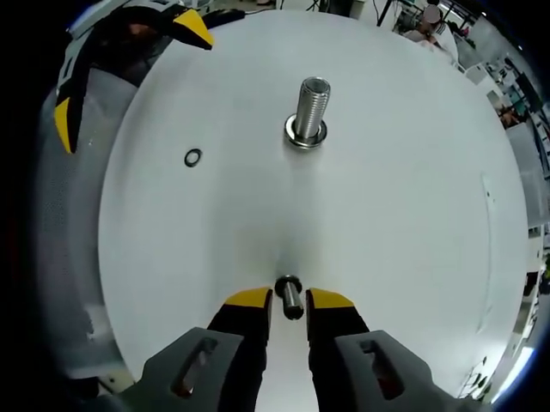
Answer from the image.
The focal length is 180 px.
Checking: how far is the surface at [196, 281] from my camera right now in meters? No need to be exact.
Answer: 0.13 m
How far away from the viewer does the surface at [276, 341] sit in meters? No need to be exact.
Answer: 0.12 m
How far into the scene is the surface at [397, 87], counting from the camera in meters? No need to be exact.
Answer: 0.18 m
ok so the surface at [302, 209] and the surface at [417, 124], which one is further away from the camera in this shot
Answer: The surface at [417, 124]
What is the direct line distance between the surface at [302, 209] and the surface at [225, 166] in meters? No need to be exact.
Answer: 0.08 m
Distance of the surface at [338, 273] from the lens in meters? No need to be exact.
Answer: 0.14 m
